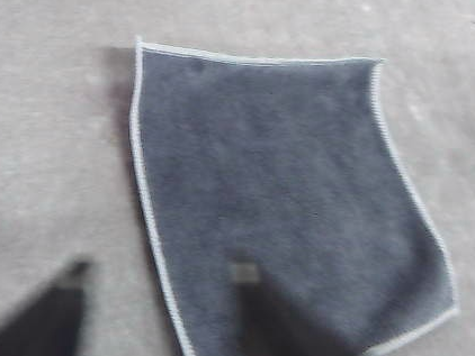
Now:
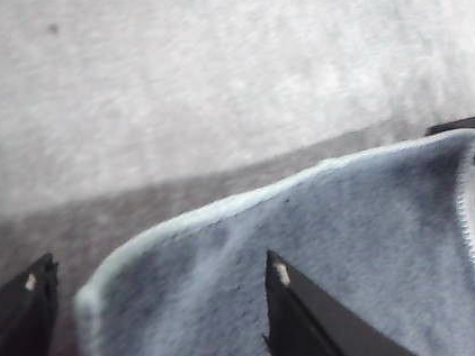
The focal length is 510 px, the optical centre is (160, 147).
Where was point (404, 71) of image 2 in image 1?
[343, 42]
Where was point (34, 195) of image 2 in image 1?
[127, 43]
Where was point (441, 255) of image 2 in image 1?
[356, 130]
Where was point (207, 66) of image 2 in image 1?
[206, 17]
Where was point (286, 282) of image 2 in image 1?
on the gripper
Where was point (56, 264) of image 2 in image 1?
on the gripper
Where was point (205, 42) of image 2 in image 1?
[206, 8]
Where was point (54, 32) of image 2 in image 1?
out of view
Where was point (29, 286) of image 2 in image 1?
on the gripper
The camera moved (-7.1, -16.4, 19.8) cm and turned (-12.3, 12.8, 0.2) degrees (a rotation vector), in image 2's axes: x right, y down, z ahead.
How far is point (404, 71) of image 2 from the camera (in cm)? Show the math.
Match in image 1: (343, 42)
Lens distortion: small
Corrected for the turn = (343, 42) rotated by (12.3, -12.8, -0.2) degrees = (229, -71)
Shift in x = 229 - 404 = -175 px
Pixels from centre = 229 - 160 = 69 px
Depth = (focal length · move right - pixels from centre · move ahead) / shift = (510 · (-7.1) - 69 · 19.8) / (-175) = (-3621 - 1366.2) / (-175) = -4987.2 / (-175) = 28.5 cm
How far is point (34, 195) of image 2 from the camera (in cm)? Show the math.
Match in image 1: (127, 43)
Lens distortion: small
Corrected for the turn = (127, 43) rotated by (12.3, -12.8, -0.2) degrees = (1, -86)
Shift in y = -86 - 195 = -281 px
Pixels from centre = -86 - 147 = -233 px
Depth = (focal length · move down - pixels from centre · move ahead) / shift = (510 · (-16.4) - (-233) · 19.8) / (-281) = (-8364 - (-4613.4)) / (-281) = -3750.6 / (-281) = 13.3 cm
